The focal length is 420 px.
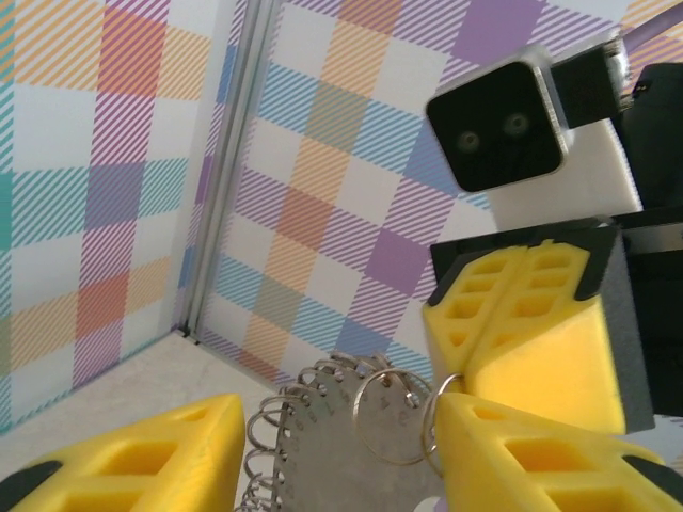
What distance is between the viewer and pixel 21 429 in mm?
542

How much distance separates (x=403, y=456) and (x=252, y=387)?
67.1 cm

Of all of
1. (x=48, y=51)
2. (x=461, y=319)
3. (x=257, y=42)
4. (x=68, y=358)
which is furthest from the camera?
(x=257, y=42)

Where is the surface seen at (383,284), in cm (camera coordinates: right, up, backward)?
(8.0, -4.5, -69.9)

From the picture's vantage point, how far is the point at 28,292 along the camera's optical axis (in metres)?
0.495

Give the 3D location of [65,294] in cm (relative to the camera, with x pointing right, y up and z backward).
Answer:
(-35.6, -5.0, -54.8)

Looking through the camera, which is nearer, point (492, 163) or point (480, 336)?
point (480, 336)

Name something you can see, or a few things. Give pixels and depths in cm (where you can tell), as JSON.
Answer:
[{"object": "metal corner post", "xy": [219, 192], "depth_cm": 73.5}, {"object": "keyring", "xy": [355, 416]}]

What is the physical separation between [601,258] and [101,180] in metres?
0.560

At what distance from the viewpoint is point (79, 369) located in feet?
2.067

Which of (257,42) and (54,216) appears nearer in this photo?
(54,216)

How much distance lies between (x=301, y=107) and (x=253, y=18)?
0.478 feet

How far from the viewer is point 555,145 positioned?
144 mm

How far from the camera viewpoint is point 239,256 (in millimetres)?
790

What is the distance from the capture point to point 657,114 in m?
0.185

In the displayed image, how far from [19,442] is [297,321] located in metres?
0.433

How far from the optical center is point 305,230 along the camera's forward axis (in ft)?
2.380

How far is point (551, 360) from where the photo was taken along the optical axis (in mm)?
97
